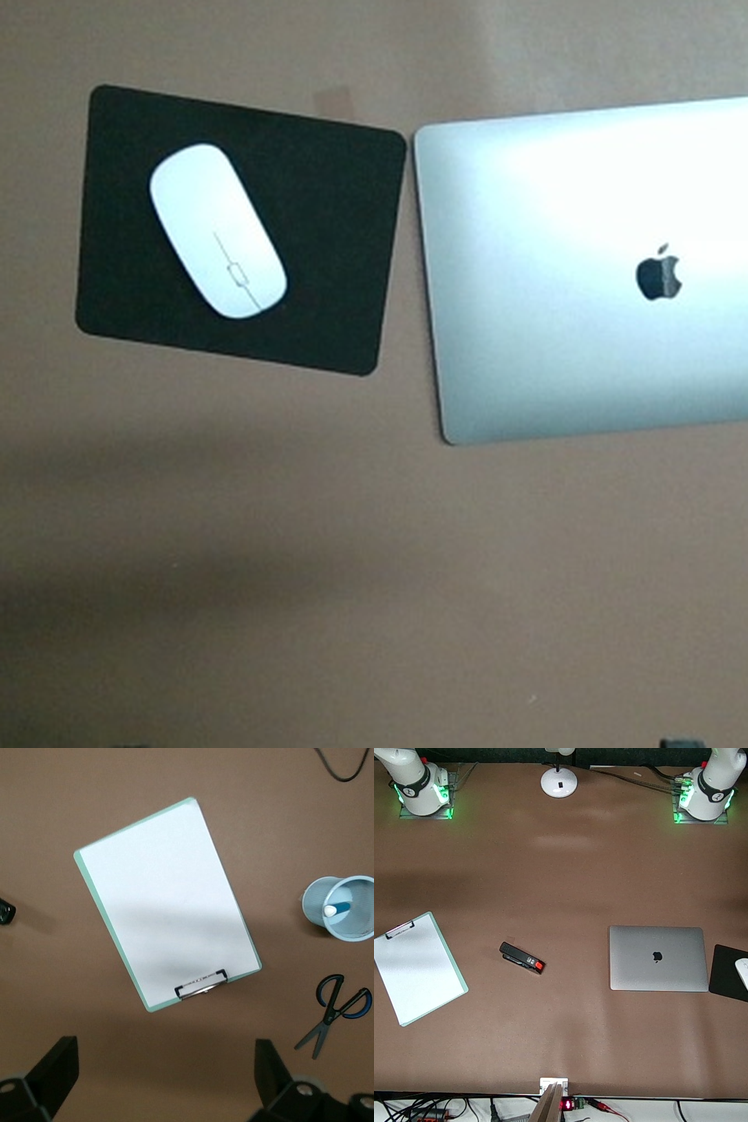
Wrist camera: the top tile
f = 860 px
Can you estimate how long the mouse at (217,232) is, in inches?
4.4 inches
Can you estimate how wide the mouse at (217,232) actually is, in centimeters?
5.6 centimeters
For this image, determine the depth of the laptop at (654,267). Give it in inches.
22.2 inches
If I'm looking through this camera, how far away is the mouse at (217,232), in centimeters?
54.2 centimeters
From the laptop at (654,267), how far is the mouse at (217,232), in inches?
11.2 inches
